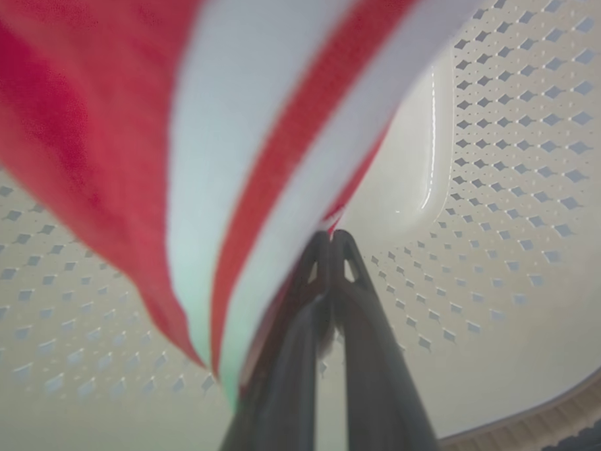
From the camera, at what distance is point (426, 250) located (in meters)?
0.233

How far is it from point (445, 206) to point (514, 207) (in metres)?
0.060

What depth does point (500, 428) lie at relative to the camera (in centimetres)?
11.5

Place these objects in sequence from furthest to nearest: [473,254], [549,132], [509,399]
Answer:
[473,254], [549,132], [509,399]

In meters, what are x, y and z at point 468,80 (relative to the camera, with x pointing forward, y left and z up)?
(0.208, -0.114, 0.100)

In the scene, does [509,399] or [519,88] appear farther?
[519,88]

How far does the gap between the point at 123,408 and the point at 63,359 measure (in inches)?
1.46

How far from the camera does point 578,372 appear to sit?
0.381 ft

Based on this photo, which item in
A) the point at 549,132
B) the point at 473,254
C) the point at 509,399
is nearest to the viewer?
the point at 509,399

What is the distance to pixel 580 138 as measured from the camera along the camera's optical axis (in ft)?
0.461

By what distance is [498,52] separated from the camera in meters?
0.181

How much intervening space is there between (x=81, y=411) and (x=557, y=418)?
0.613 feet

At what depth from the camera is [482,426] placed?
4.63 inches

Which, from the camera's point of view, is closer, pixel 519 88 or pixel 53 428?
pixel 53 428

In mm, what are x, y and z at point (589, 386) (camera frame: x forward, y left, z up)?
(112, -112, -63)

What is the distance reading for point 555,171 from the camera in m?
0.155

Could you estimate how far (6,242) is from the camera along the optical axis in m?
0.167

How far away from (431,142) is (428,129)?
0.010 m

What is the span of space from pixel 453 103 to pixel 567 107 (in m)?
0.087

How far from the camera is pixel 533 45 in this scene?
0.515 ft

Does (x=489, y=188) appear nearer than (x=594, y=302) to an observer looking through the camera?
No

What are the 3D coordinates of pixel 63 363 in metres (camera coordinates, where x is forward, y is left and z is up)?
(0.152, 0.104, -0.061)

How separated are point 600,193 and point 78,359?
9.90 inches
